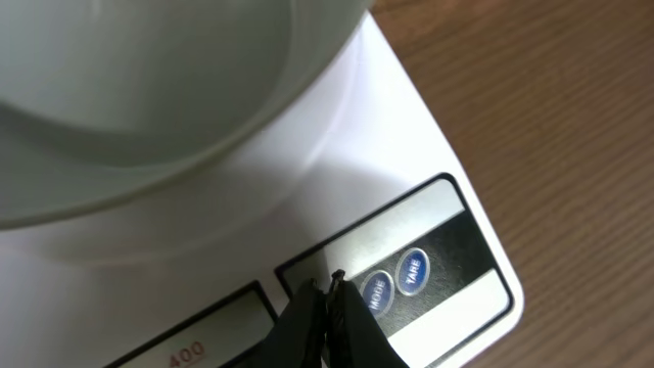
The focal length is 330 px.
Find the difference in distance from the camera, the spot at pixel x=167, y=204 versus the spot at pixel x=359, y=337. Answer in inches. -> About 1.3 inches.
Depth of the spot at pixel x=576, y=176 from the viewer? Answer in inches. -> About 5.8 inches.
What's nearer the camera in this picture, the spot at pixel x=374, y=30 or the spot at pixel x=61, y=268? -> The spot at pixel x=61, y=268.
Depth check: which is nearer the camera, the spot at pixel x=361, y=342 or the spot at pixel x=448, y=104? -> The spot at pixel x=361, y=342.
